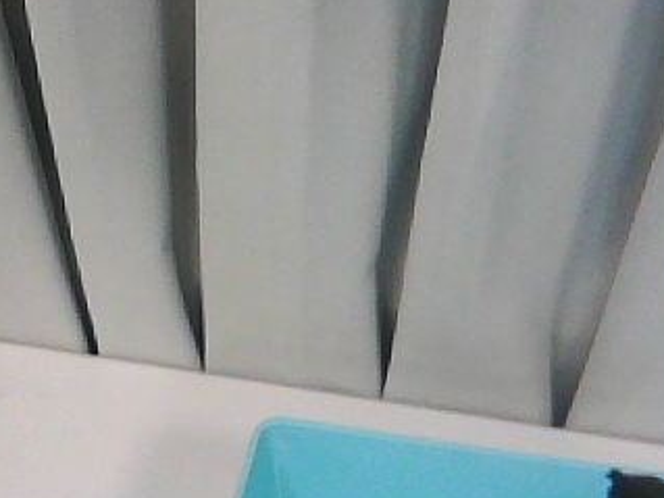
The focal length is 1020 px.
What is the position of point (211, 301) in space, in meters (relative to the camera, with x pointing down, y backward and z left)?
(0.033, -0.651, 0.077)

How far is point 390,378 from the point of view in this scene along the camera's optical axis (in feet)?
2.220

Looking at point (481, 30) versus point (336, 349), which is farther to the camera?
point (336, 349)

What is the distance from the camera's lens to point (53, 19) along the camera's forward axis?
1.711ft

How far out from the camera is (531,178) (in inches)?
21.82

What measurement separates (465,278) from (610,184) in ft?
0.309

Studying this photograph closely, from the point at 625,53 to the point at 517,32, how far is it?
6.7 cm

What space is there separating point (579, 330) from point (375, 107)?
21.2 centimetres

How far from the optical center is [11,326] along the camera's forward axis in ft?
2.341

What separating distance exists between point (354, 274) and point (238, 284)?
7.4 cm

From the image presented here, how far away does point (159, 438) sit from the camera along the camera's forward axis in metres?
0.658

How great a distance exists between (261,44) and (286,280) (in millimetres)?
162

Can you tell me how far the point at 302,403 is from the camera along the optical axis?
686 millimetres

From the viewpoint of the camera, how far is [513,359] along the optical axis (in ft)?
2.133

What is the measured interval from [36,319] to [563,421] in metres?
0.368

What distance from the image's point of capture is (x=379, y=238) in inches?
23.86

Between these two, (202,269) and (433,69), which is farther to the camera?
(202,269)

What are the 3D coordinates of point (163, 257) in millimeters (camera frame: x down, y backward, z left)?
(5, -635, 105)

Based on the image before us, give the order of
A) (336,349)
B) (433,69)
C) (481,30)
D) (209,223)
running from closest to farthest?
(481,30) → (433,69) → (209,223) → (336,349)

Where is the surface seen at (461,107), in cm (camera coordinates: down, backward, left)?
(-7.0, -51.5, -6.4)

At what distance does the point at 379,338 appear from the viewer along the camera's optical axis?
0.667 metres

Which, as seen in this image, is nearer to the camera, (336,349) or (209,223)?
(209,223)

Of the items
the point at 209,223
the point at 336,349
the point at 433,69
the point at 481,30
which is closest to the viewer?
the point at 481,30
